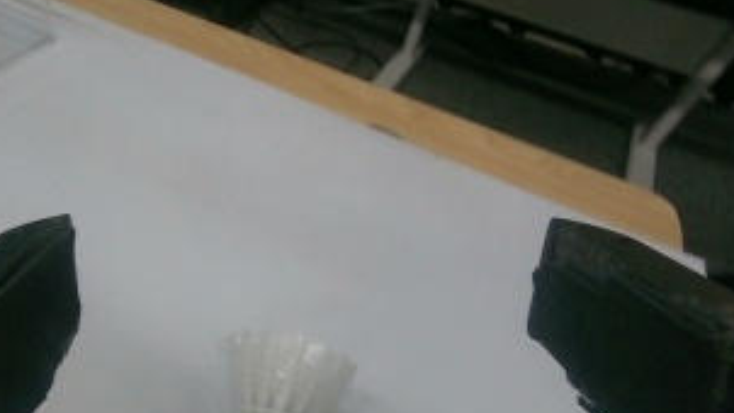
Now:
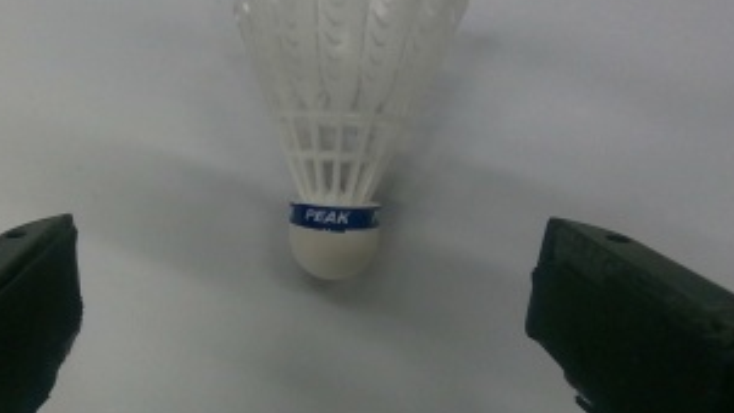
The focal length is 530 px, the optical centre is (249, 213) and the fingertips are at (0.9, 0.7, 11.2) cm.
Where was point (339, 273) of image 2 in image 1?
out of view
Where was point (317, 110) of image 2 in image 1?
[265, 408]
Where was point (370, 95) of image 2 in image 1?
[297, 406]
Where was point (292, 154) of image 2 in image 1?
out of view
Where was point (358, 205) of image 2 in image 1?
out of view
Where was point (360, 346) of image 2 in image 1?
out of view
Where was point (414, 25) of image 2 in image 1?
[326, 374]
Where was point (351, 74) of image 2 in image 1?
[288, 391]
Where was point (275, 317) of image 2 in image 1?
out of view
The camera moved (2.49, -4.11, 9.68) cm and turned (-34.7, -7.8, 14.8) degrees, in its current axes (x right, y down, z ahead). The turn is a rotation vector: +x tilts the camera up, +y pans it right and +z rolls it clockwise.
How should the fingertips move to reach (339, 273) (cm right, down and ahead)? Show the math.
In image 1: out of view, so can't triangulate
Depth by eye ≈ 15.1 cm
Right of the camera = (x − centre x) × depth / focal length = (339 − 249) × 15.1 / 530 = 2.6 cm
Down from the camera = (y − centre y) × depth / focal length = (273 − 213) × 15.1 / 530 = 1.7 cm
From the fingertips = (right, down, depth) − fingertips = (2.6, 1.7, 15.1) − (0.9, 0.7, 11.2) = (1.7, 1.0, 3.9) cm
Between the fingers? no
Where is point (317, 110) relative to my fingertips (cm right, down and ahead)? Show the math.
In image 1: (265, 408)
Lens distortion: small
With the camera's turn undone = (265, 408) rotated by (34.7, 7.8, -14.8) degrees = (345, 59)
Shift in y = 59 − 110 = -51 px
Pixels from centre = 59 − 213 = -154 px
Depth = (focal length × move down − pixels from centre × move ahead) / shift = (530 × (-4.11) − (-154) × 9.68) / (-51) = (-2178.3 − (-1490.72)) / (-51) = -687.58 / (-51) = 13.5 cm
Right of the camera = (x − centre x) × depth / focal length = (317 − 249) × 13.5 / 530 = 1.7 cm
Down from the camera = (y − centre y) × depth / focal length = (110 − 213) × 13.5 / 530 = -2.6 cm
From the fingertips = (right, down, depth) − fingertips = (1.7, -2.6, 13.5) − (0.9, 0.7, 11.2) = (0.8, -3.3, 2.3) cm
Between the fingers? no
